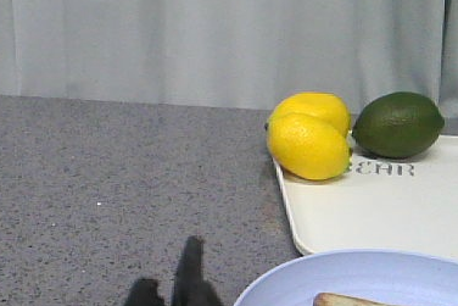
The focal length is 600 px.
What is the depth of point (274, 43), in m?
0.72
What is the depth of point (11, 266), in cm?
42.5
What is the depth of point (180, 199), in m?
0.53
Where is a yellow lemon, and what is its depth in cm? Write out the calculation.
Position in the image: (303, 142)
Opposite edges: (267, 136), (349, 158)
Span in the image = sqrt((349 - 267)**2 + (158 - 136)**2) = 85 px
Physical span ~ 7.8 cm
Distance = focal length * physical span / span in the image = 600 * 7.8 / 85 = 55.1 cm
